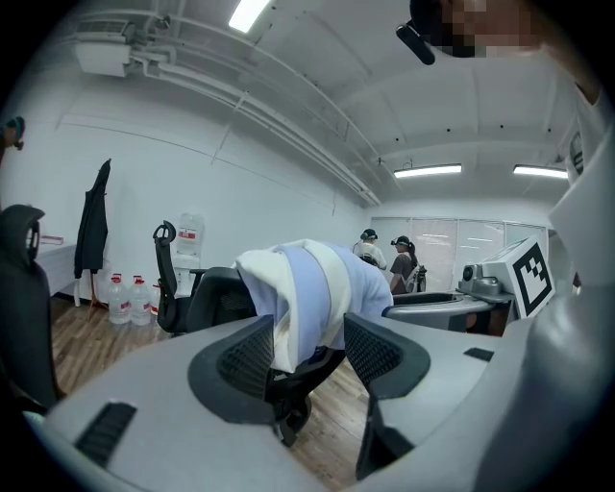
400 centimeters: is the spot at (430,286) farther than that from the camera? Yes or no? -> no
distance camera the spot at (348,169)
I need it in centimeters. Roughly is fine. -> Roughly 233 centimeters from the viewpoint.
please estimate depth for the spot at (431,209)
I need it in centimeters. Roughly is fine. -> It's 253 centimeters away.
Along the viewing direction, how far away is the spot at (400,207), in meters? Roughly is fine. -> Estimated at 3.08 meters.
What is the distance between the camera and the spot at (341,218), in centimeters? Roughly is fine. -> The depth is 320 centimeters.
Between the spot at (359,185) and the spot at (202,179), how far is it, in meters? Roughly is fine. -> Approximately 2.75 meters.
